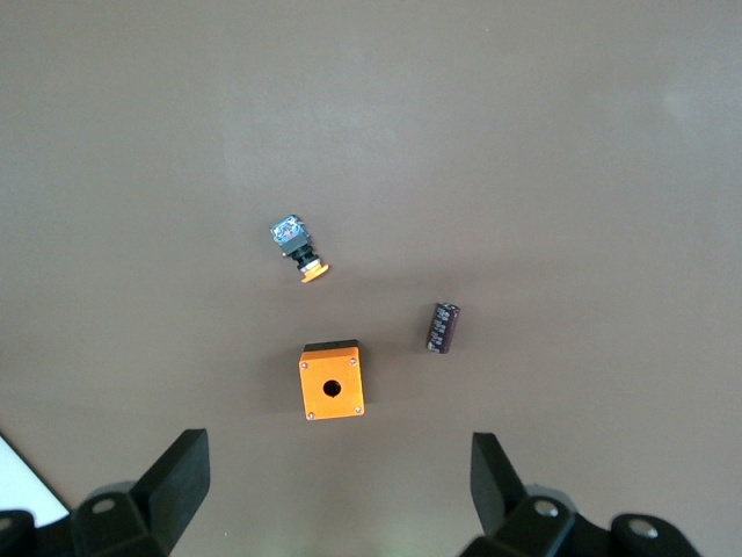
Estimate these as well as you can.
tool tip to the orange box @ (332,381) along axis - 37.9 cm
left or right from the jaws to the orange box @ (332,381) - Left
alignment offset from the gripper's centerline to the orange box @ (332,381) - 3.7 cm left; 10.9 cm down
